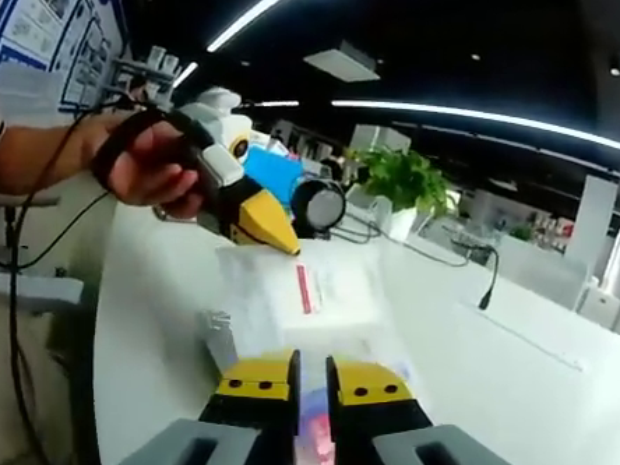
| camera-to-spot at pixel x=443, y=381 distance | 24.6 cm |
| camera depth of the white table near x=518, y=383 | 25.3 cm |
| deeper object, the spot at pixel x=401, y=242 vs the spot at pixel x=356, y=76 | the spot at pixel x=356, y=76 |
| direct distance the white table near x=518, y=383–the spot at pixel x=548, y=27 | 279.9 cm |
